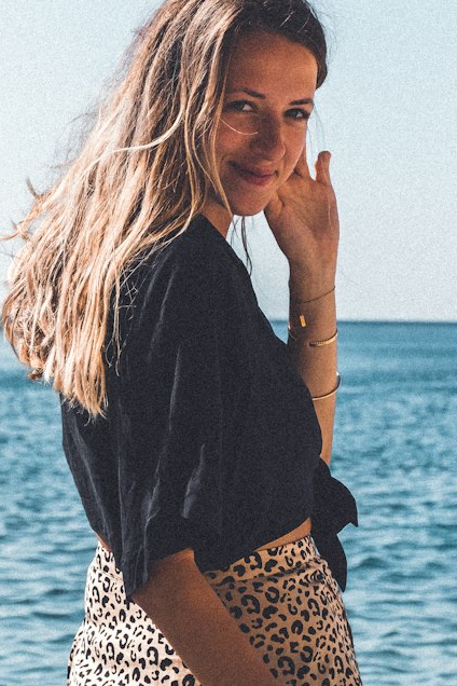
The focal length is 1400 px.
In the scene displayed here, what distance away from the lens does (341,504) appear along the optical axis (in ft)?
8.05

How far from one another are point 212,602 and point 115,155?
0.69 m

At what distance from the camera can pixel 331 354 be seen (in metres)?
2.68

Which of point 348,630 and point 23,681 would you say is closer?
point 348,630

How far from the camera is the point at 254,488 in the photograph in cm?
207

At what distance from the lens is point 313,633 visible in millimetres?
2170

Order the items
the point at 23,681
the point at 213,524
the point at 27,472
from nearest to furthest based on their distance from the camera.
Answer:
the point at 213,524 → the point at 23,681 → the point at 27,472

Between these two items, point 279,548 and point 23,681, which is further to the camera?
point 23,681

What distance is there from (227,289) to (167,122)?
0.93ft

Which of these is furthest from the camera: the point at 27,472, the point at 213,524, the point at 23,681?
the point at 27,472

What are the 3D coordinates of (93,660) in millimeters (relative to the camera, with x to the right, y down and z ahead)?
(-220, 515, 2279)

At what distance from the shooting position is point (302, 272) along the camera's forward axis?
261 cm

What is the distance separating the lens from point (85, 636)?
2.34 metres

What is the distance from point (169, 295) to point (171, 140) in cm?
27

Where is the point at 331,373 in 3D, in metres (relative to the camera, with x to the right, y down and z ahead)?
(0.20, 0.06, 2.67)

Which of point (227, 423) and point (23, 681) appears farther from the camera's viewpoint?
point (23, 681)

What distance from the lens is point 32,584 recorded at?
13379mm

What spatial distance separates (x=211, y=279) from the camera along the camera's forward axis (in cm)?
203

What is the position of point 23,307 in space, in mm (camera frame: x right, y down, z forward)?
(-337, -58, 2289)

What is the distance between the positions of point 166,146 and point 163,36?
0.63 ft

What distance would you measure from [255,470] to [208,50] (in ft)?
2.09

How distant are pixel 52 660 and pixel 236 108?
28.7 feet

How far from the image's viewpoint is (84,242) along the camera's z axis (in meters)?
2.11
